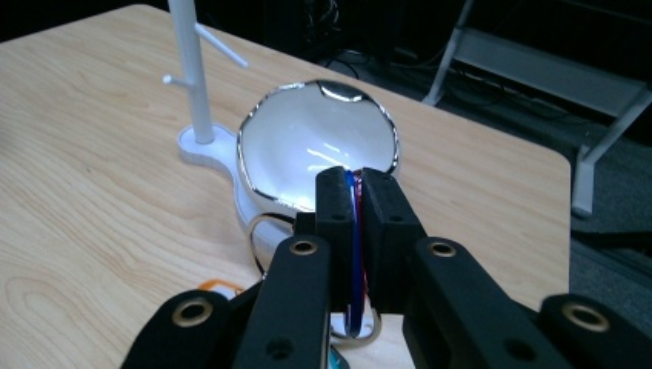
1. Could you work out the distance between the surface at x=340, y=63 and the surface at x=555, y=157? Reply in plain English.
The real-world distance between the surface at x=340, y=63 and the surface at x=555, y=157 is approximately 1639mm.
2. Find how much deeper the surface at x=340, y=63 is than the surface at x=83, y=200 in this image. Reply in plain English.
Subtracting the depth of the surface at x=83, y=200 from that of the surface at x=340, y=63 gives 1601mm.
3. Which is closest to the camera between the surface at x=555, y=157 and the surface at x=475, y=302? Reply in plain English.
Looking at the surface at x=555, y=157 and the surface at x=475, y=302, the camera sits closer to the surface at x=475, y=302.
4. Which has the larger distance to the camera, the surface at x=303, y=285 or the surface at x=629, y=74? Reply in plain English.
Between the surface at x=303, y=285 and the surface at x=629, y=74, the more distant from the lens is the surface at x=629, y=74.
